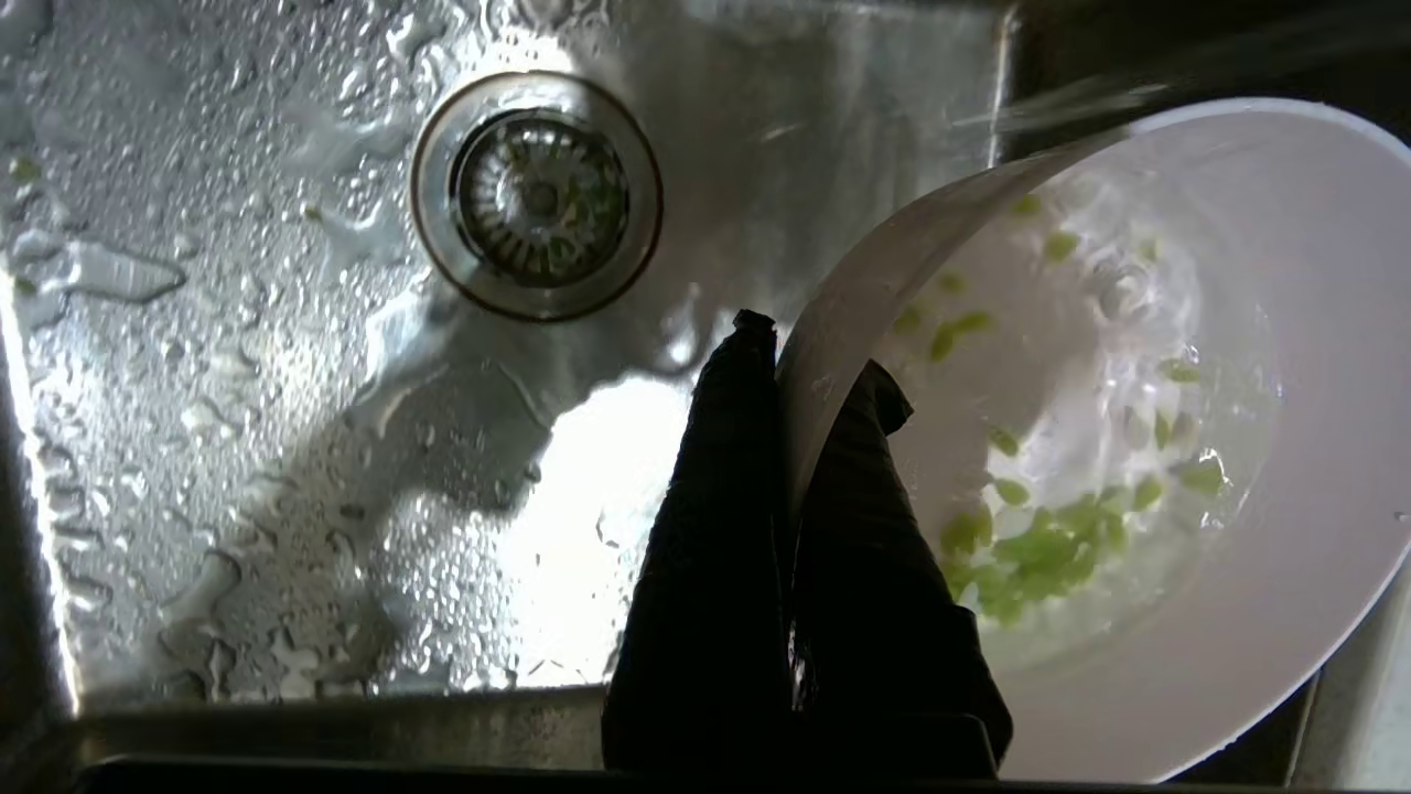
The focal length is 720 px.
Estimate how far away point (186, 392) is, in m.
0.335
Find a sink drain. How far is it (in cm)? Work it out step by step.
Pixel: (536, 185)
Edges: (411, 196), (659, 196)
Span in the image = 659 - 411 = 248 px
True span ~ 11.5 cm
Distance from the camera = focal length * true span / span in the image = 720 * 11.5 / 248 = 33.4 cm
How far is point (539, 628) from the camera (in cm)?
39.8
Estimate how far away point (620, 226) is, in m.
0.351
